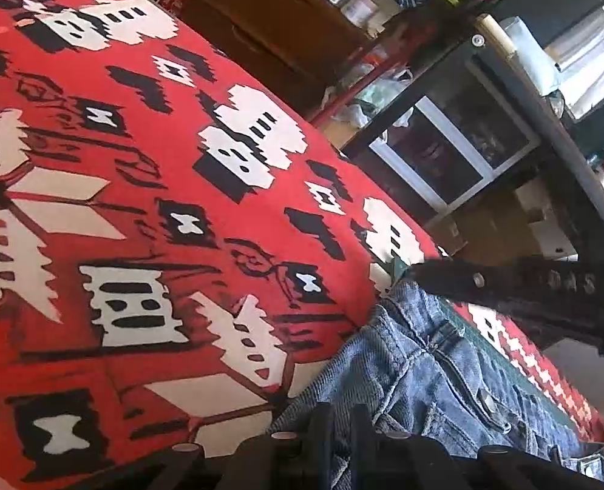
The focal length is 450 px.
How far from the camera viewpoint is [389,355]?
0.673 feet

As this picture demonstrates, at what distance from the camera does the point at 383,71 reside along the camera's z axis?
46.36 inches

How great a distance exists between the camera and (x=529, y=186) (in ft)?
4.714

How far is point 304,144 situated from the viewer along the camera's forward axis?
33.4cm

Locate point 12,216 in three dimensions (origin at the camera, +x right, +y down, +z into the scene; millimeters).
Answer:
(-98, -13, 131)

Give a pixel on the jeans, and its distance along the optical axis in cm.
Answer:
(427, 367), 22.3 cm

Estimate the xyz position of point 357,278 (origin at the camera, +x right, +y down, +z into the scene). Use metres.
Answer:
(0.033, 0.019, 0.264)

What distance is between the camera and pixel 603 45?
4.106ft

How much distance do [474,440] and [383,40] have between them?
1202 mm

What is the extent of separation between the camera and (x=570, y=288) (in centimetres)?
14.7

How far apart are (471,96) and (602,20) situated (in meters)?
0.602

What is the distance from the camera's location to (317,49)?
1.197 m

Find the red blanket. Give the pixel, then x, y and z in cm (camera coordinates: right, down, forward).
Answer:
[62, 228], at (-8.4, -0.8, 14.4)

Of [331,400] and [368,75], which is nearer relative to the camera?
[331,400]

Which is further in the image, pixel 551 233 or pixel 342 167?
pixel 551 233

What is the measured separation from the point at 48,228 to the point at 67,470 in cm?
8.1

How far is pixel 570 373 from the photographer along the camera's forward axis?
56.01 inches

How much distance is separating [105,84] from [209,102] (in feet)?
0.254

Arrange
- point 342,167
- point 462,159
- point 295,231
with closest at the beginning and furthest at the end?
point 295,231 < point 342,167 < point 462,159
